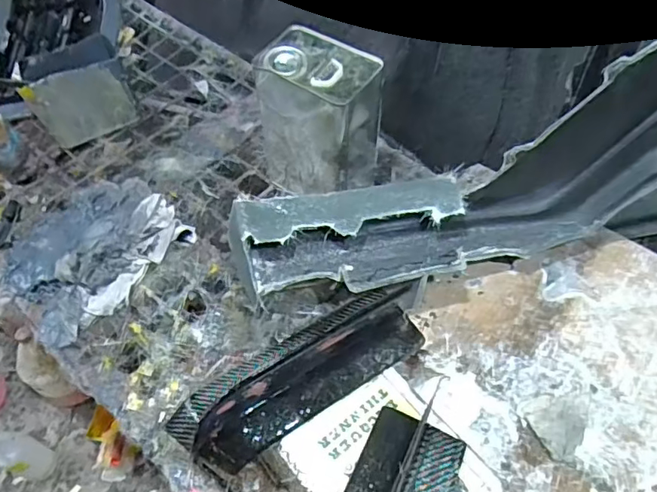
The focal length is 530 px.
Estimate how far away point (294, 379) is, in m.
0.525
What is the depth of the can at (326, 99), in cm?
80.8
